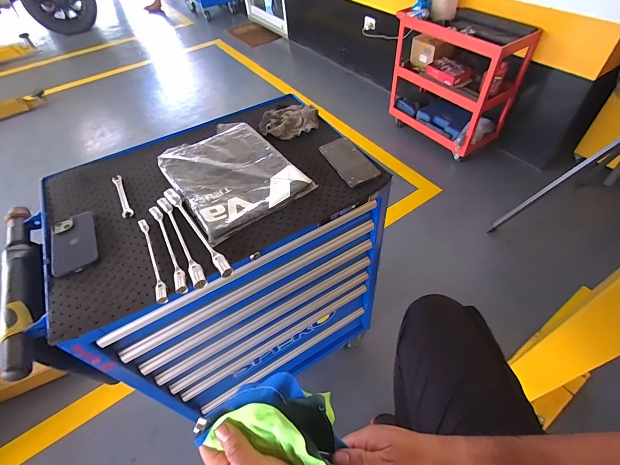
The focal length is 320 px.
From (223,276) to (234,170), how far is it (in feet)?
0.88

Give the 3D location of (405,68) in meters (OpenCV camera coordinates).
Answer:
(0.652, -1.116, 2.146)

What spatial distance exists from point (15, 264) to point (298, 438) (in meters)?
0.67

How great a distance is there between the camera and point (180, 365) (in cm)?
78.8

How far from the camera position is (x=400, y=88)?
239.3 centimetres

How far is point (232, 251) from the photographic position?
0.60m

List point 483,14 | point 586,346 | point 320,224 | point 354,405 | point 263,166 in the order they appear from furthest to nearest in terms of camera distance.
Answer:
1. point 483,14
2. point 586,346
3. point 354,405
4. point 263,166
5. point 320,224

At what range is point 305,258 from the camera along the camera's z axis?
853mm

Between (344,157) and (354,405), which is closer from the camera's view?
(344,157)

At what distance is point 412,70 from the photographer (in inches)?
83.45

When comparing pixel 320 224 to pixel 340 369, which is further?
pixel 340 369

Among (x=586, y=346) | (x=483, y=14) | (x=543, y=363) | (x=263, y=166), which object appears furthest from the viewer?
(x=483, y=14)

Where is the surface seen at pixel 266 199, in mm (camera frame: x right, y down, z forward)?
(-88, -69, 668)

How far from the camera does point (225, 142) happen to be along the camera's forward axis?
2.586ft

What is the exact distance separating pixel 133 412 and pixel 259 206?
1105 mm

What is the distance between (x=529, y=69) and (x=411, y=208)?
3.376 ft

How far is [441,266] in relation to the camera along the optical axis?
6.838 feet

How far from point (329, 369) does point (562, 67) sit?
1.93m

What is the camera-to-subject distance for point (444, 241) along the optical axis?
2.01 m

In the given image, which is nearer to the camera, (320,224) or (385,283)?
(320,224)

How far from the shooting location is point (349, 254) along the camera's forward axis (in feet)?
2.92

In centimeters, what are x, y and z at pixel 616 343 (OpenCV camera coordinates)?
(128.8, 46.2, 132.5)

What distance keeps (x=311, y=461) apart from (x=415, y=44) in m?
2.41
